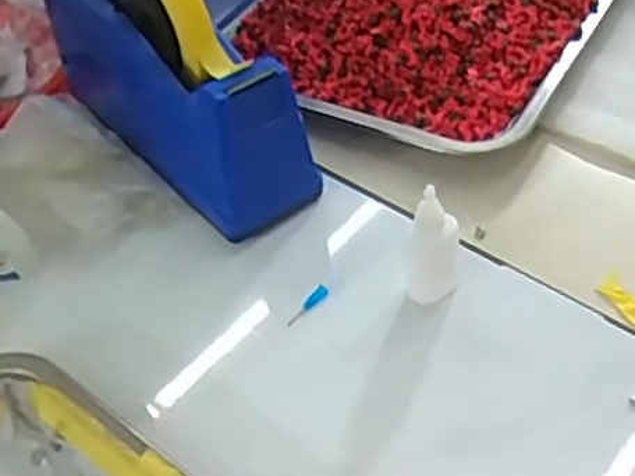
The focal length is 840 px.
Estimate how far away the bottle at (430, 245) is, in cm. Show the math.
Opposite edges: (433, 186), (424, 305)
Real size ≈ 6.6 cm
Size in pixels = sqrt((433 - 424)^2 + (305 - 186)^2) = 119 px
Distance from the camera = focal length * real size / size in pixels = 840 * 6.6 / 119 = 46.6 cm
